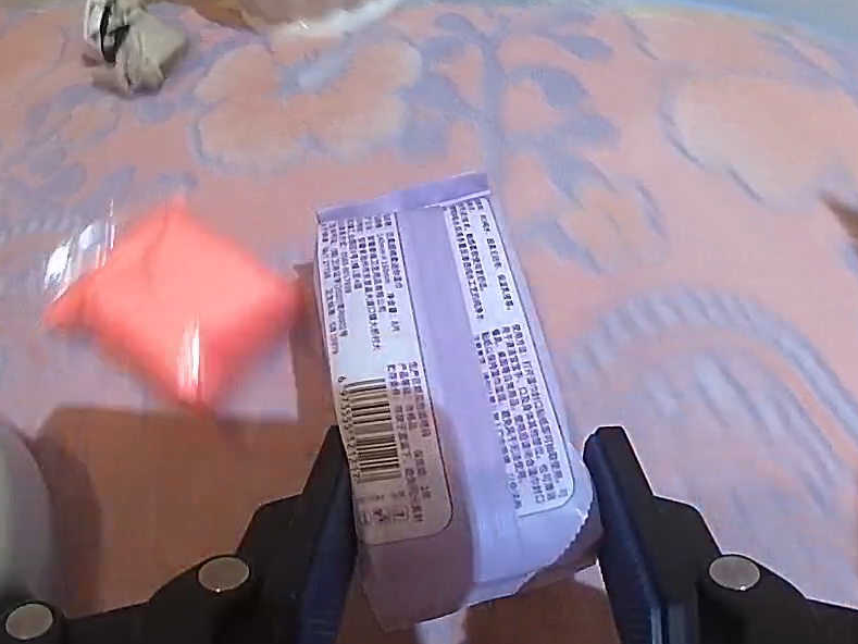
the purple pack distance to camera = 10.0 centimetres.
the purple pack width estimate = 3.7 centimetres.
